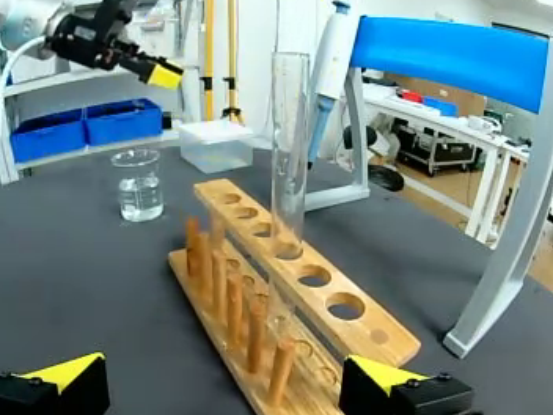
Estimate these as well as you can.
> Please give distance of pixel (464, 11) from pixel (19, 252). Answer in m. Digits only.
5.47
> Please give distance of pixel (71, 121) from pixel (336, 294). Answer in m. Digits only.
2.13
> Please give distance of pixel (18, 228) from pixel (220, 19). Answer in m. Digits only.
2.24
> Tell me how far into the scene pixel (18, 228) sits, measured from the camera. Answer in m. Digits only.
0.38
